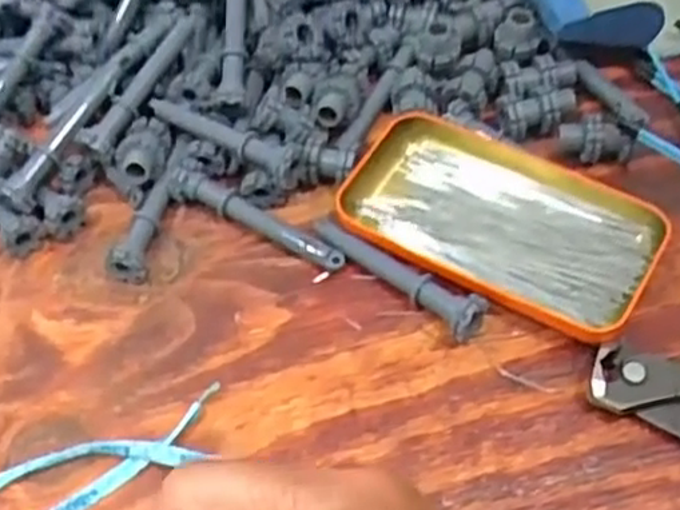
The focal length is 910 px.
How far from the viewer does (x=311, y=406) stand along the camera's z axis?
397 millimetres

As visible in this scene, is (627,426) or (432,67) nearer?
(627,426)

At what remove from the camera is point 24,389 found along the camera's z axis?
1.353 ft

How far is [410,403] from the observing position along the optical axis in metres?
0.394

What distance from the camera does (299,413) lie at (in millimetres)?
395

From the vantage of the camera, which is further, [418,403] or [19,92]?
[19,92]

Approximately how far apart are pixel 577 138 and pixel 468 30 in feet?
0.298

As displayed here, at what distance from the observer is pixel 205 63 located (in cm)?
49.4

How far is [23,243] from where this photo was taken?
1.496 feet

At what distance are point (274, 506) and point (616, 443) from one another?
0.193m

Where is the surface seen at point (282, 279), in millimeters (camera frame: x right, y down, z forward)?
(-28, 12, 434)

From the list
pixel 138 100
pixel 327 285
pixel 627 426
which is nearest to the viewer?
pixel 627 426

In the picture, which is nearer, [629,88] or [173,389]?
[173,389]

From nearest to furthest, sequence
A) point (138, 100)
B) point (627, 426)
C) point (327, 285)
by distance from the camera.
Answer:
point (627, 426) < point (327, 285) < point (138, 100)

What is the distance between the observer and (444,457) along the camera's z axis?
1.244 ft

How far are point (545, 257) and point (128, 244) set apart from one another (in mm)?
198

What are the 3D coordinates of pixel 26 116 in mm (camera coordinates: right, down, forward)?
(-174, -77, 503)

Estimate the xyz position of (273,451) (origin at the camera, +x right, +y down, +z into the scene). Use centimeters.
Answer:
(-2.8, 8.3, 38.4)

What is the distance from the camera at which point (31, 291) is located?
0.443 metres

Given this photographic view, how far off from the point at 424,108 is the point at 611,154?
0.097m

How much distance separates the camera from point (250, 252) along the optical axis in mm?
446

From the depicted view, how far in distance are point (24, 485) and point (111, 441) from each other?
4.0 cm

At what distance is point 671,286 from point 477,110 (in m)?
0.132
